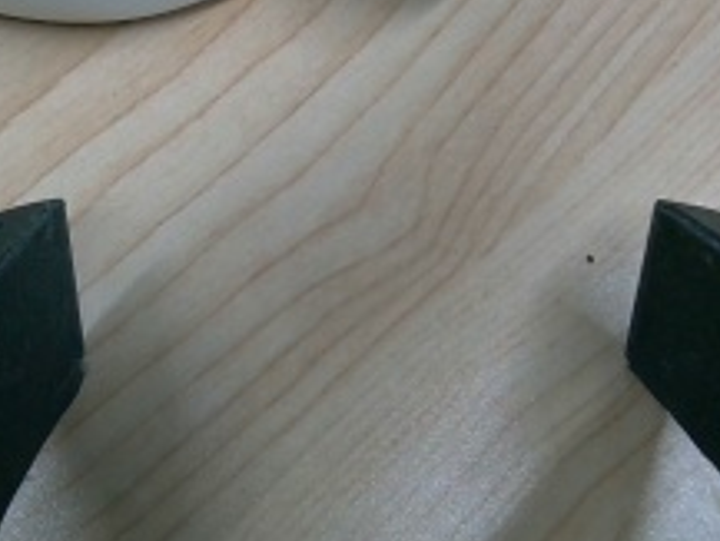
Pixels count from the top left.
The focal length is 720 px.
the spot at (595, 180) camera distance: 11.7 cm
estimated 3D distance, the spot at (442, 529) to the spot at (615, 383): 3.2 cm
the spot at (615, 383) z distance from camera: 10.3 cm
